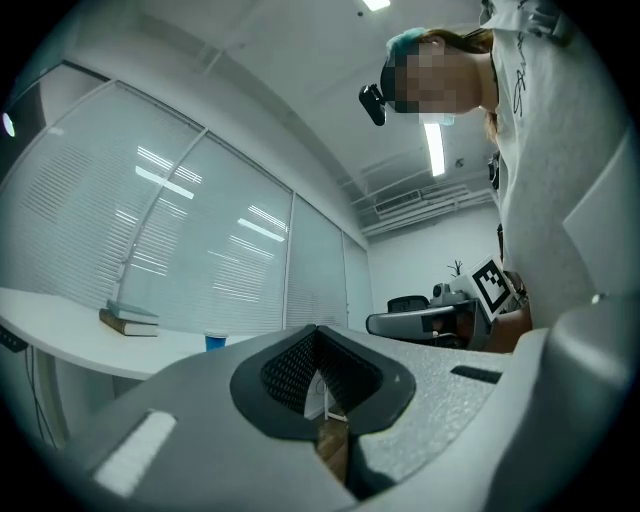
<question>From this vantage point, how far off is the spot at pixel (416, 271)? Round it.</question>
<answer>Roughly 261 cm from the viewpoint.</answer>
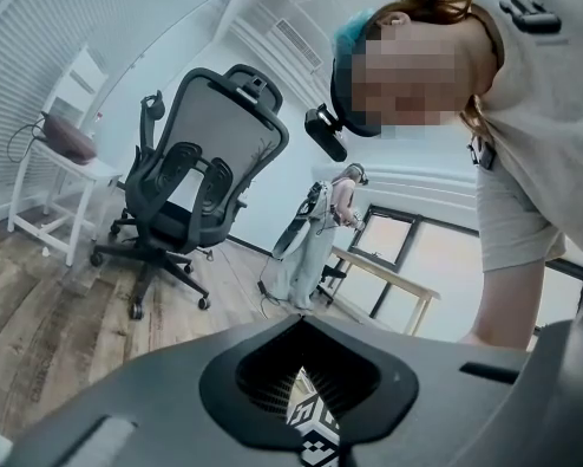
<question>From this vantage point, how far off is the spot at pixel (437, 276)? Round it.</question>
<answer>Roughly 187 cm from the viewpoint.</answer>
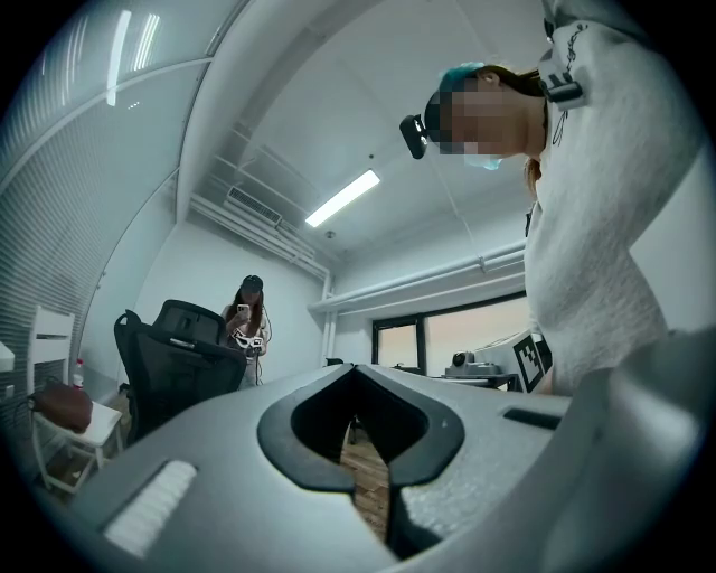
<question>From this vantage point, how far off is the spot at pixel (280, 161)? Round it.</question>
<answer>Roughly 205 cm from the viewpoint.</answer>
